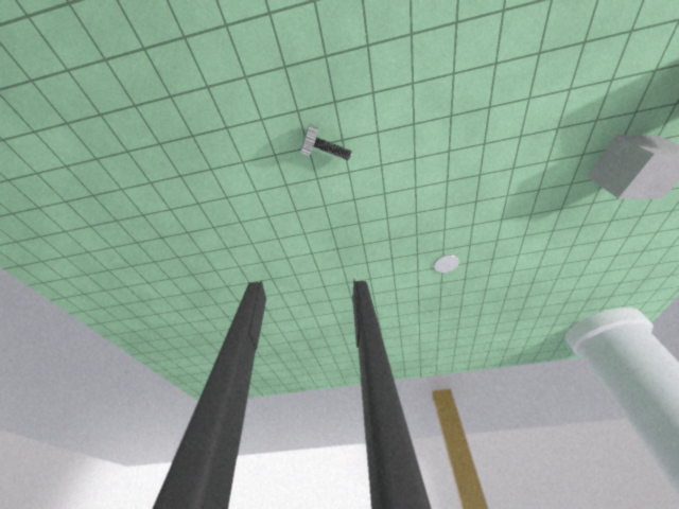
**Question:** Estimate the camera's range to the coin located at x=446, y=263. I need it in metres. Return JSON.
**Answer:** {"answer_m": 0.288}

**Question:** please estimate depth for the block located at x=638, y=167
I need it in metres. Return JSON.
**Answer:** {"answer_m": 0.191}

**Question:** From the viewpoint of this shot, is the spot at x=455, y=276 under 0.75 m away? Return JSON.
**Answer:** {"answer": true}

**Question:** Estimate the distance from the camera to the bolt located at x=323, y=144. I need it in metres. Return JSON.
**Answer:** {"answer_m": 0.191}

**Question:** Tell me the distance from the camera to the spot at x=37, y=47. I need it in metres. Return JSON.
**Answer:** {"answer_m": 0.160}

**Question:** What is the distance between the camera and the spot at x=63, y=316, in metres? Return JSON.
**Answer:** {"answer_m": 1.768}

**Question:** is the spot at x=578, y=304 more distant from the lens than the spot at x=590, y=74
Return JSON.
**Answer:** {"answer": true}

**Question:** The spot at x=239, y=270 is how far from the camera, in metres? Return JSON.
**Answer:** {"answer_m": 0.288}

